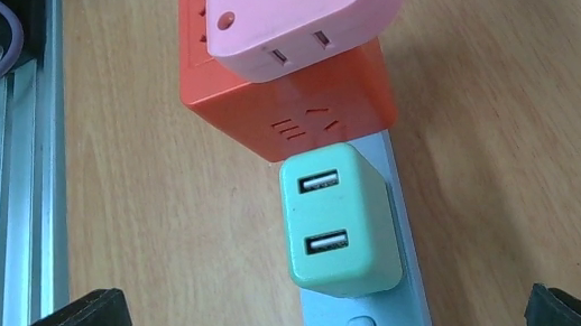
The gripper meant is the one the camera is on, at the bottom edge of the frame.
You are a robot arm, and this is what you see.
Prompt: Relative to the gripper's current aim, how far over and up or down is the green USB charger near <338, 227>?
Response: Right by 0.3 cm and up by 0.2 cm.

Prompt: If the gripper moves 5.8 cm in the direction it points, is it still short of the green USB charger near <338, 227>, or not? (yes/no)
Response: No.

